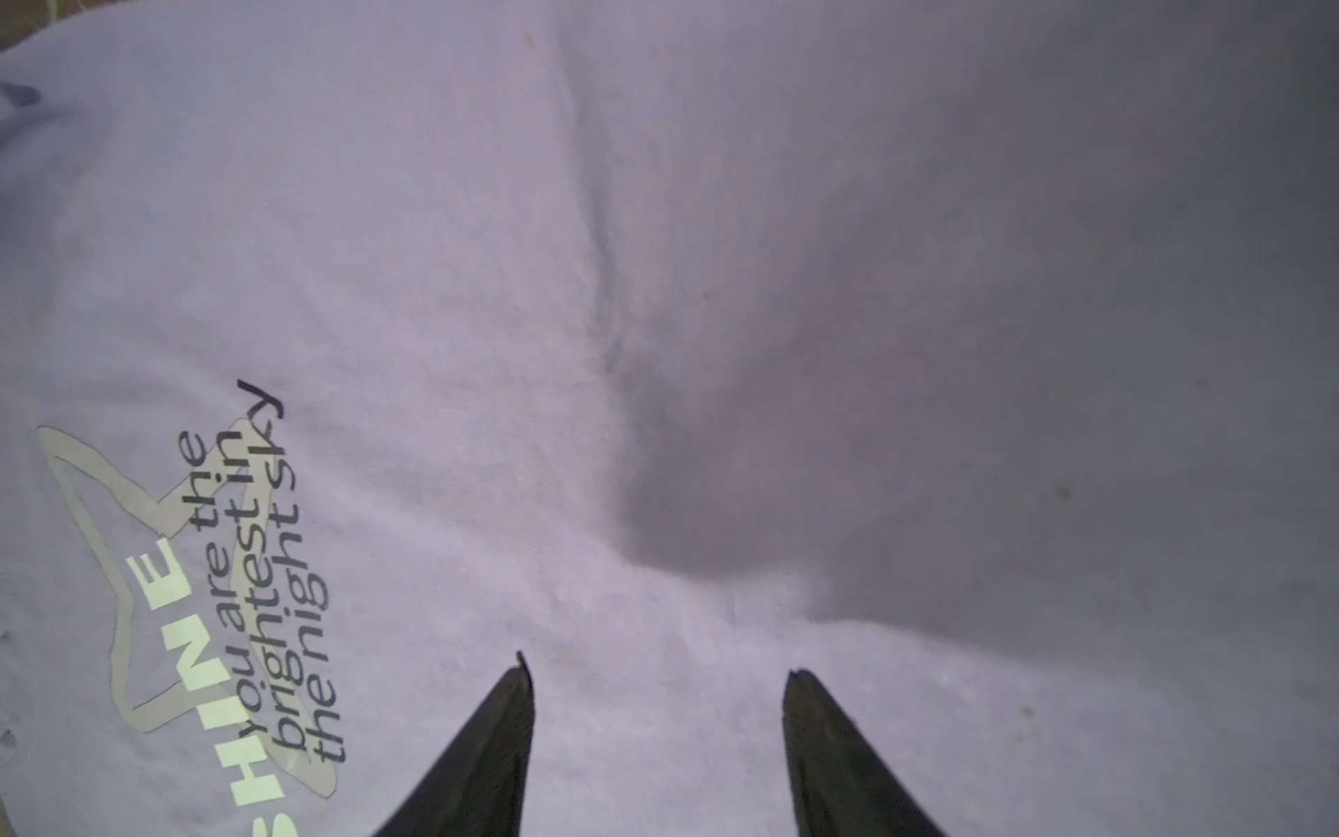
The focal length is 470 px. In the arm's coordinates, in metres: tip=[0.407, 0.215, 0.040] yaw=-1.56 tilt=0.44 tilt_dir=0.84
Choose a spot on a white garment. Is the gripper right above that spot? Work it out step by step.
White garment: at (774, 335)
Going straight down, the gripper lands at: (686, 611)
Gap right in the picture ≈ 0.020 m
Gap up in the picture ≈ 0.065 m
Picture right, in the arm's axes = (cos(yaw), sin(yaw)) = (cos(-1.56), sin(-1.56)) = (0.011, -1.000)
Picture up, in the arm's axes = (-sin(yaw), cos(yaw)) = (1.000, 0.011)
Move = gap right × picture right + gap up × picture up = 0.020 × (0.011, -1.000) + 0.065 × (1.000, 0.011) = (0.065, -0.019) m
Target = tip + move = (0.407, 0.215) + (0.065, -0.019) = (0.472, 0.196) m
Distance to move = √(0.065² + (-0.019)²) = 0.068 m
Lined up (within 0.02 m)? 0.068 ≥ 0.02, so no
